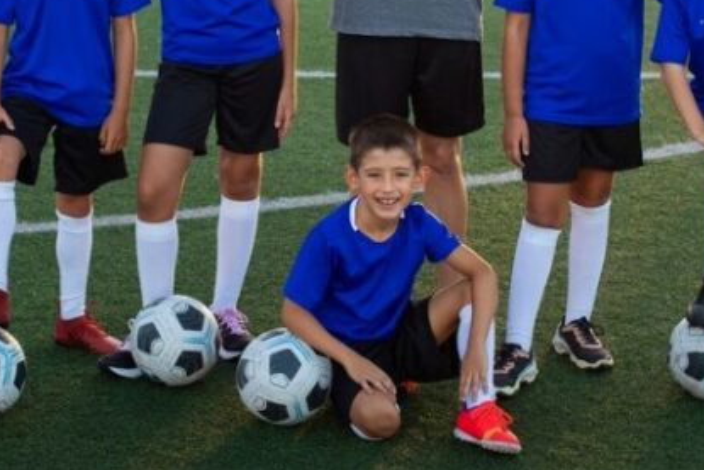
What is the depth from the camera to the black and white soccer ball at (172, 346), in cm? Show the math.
Edge pixels: (173, 294), (173, 387)
Actual size across the line of sight ≈ 23.3 cm
Size in pixels = 387 - 294 = 93 px
Focal length ≈ 1680 px
Distance from the camera = focal length × actual size / size in pixels = 1680 × 23.3 / 93 = 420.9 cm
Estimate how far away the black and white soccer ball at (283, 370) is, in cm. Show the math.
Edge pixels: (283, 327), (283, 426)
Actual size across the line of sight ≈ 23.1 cm
Size in pixels = 426 - 327 = 99 px
Distance from the camera = focal length × actual size / size in pixels = 1680 × 23.1 / 99 = 392.0 cm
